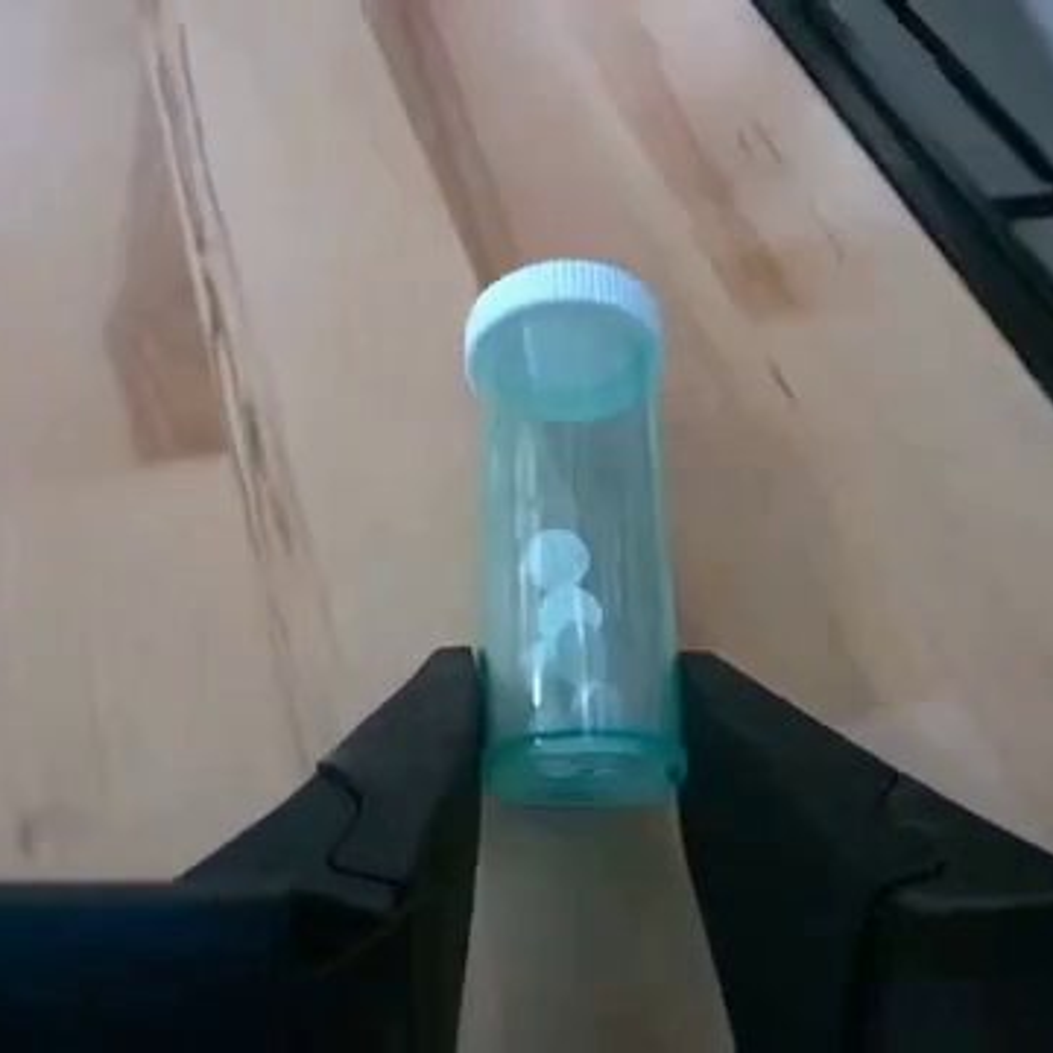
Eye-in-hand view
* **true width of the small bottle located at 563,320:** 2.1 centimetres
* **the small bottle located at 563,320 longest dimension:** 6.3 centimetres
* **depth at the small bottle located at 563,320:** 11.5 centimetres
